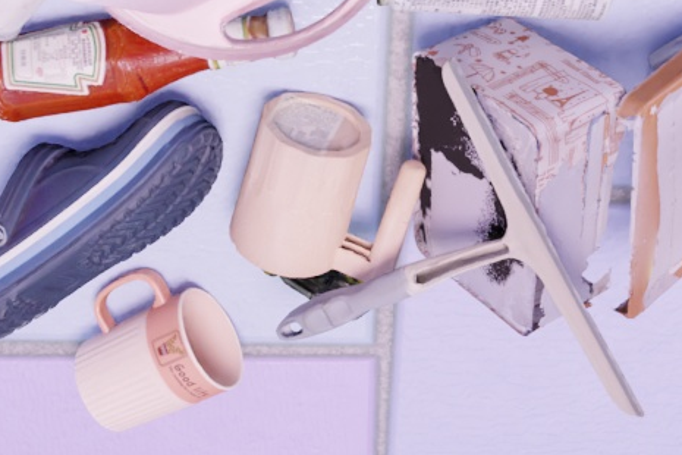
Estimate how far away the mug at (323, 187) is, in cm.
93.7
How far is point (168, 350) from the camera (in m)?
1.008
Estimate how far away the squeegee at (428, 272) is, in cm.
89.2
